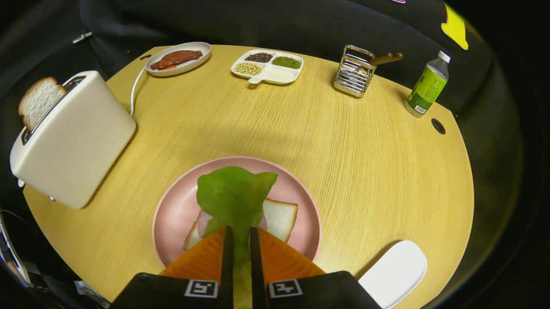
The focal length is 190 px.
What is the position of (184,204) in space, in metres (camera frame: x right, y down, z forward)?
(-0.117, 0.077, 0.224)

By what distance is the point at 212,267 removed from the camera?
3.26 inches

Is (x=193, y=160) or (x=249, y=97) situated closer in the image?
(x=193, y=160)

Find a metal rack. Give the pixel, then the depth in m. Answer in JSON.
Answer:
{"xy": [355, 70], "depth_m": 0.343}

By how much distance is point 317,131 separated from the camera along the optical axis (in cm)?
31.8

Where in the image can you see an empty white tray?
(394, 274)

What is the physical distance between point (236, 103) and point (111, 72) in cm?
85.0

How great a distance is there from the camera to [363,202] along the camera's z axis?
0.818 feet

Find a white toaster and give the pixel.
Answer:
(78, 140)

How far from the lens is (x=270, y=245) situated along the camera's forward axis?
0.117 meters

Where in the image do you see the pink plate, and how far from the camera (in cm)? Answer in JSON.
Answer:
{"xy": [175, 213], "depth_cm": 21.4}

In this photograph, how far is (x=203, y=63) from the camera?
1.459ft

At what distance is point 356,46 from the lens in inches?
18.10

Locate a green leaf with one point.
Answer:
(233, 196)

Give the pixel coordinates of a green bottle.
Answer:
(427, 86)

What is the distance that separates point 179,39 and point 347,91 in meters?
0.642

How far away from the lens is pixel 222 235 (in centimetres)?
12.7

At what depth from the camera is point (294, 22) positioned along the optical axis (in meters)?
0.439

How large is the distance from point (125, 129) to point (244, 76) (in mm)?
276

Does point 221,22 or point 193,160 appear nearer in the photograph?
point 193,160

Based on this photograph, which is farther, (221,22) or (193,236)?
(221,22)

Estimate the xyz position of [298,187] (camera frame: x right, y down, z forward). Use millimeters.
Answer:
(30, 47, 236)

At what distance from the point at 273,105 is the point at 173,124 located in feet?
0.620
